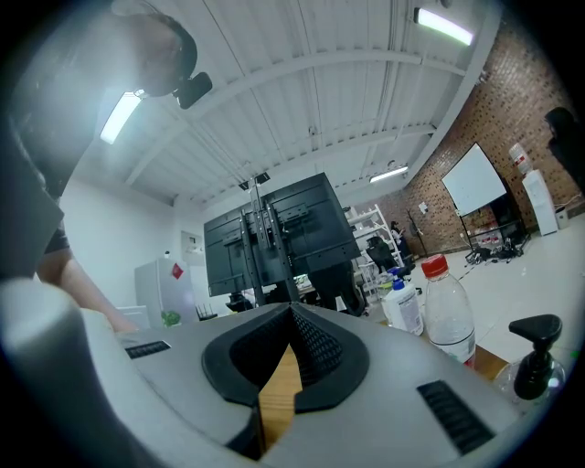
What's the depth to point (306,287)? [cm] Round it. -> It's about 261 cm away.
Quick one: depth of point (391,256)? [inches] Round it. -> Depth: 86 in.
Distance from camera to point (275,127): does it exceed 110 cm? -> yes
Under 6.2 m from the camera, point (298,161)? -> yes
